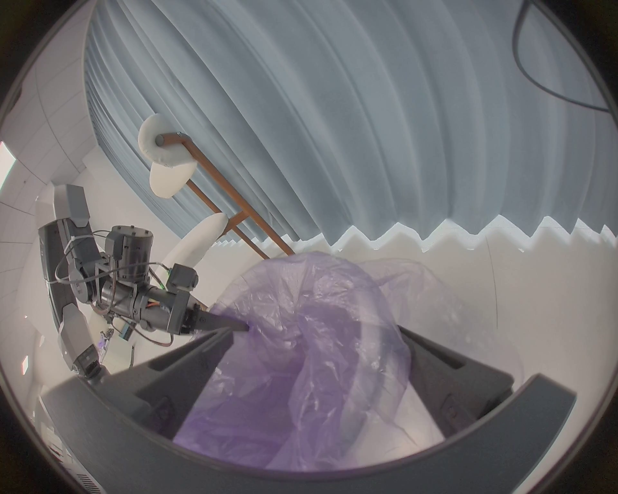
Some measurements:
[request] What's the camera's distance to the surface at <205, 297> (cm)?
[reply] 110.4 centimeters.
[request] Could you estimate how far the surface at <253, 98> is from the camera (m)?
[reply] 0.380 meters.
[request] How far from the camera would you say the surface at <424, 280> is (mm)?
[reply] 450 millimeters.
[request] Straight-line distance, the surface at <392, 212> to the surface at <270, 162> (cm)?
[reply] 51.5 centimeters.
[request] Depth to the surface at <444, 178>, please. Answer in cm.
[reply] 40.1 centimeters.
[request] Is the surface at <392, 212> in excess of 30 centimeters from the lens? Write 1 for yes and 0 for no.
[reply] 1
